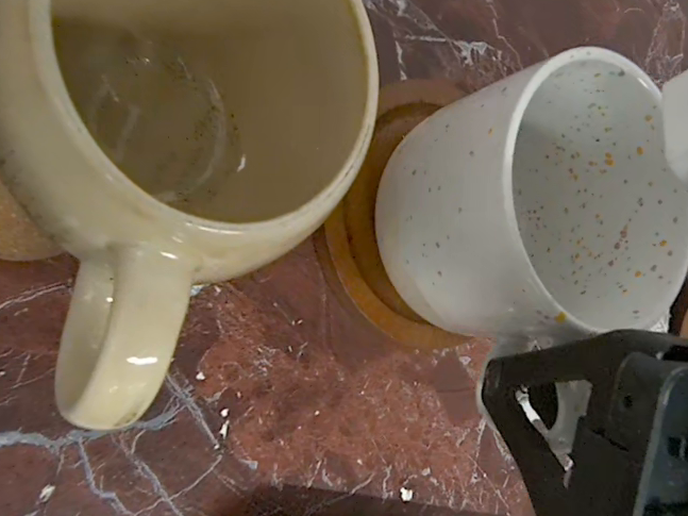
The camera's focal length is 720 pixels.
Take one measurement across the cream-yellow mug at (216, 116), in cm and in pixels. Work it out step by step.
True size ≈ 9.6 cm
Opposite edges: (2, 179), (376, 70)
Apparent size = √((376 - 2)² + (179 - 70)²) = 390 px
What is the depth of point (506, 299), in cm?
23.2
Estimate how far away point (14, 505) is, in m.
0.223
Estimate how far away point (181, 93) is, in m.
0.246
